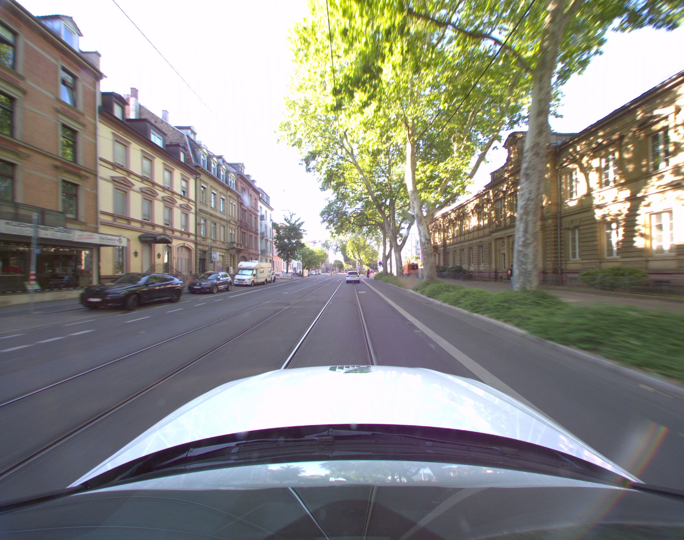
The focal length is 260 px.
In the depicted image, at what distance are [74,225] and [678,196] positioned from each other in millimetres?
32650

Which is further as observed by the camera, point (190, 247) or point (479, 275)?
point (479, 275)

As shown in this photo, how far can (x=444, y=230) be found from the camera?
41.5 metres

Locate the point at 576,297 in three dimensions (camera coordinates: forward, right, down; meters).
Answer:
(11.86, 10.65, 1.32)

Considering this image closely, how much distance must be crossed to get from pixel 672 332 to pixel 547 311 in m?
2.80

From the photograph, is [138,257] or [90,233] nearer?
[90,233]

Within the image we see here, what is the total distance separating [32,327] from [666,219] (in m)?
28.9

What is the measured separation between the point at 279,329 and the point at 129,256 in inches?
777

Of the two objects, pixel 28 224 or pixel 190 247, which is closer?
pixel 28 224

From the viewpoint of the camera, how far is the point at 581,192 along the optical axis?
57.5 ft

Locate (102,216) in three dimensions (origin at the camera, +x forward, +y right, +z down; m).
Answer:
(17.33, -16.56, -3.50)

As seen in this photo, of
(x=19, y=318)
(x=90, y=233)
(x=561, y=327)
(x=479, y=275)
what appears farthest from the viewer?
(x=479, y=275)

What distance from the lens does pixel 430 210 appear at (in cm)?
1803

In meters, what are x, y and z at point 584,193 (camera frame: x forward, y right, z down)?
(17.25, 16.02, -4.96)

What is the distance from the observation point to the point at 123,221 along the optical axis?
19014 mm

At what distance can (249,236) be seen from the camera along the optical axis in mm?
44310

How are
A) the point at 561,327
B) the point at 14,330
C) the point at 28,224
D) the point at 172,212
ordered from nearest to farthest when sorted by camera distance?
the point at 561,327
the point at 14,330
the point at 28,224
the point at 172,212

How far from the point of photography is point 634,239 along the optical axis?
14.3m

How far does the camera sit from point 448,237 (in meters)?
41.0

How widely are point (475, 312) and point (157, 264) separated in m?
25.0

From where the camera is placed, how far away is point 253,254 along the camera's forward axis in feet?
150

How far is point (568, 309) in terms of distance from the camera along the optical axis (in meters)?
5.53

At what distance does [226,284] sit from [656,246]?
93.2 ft
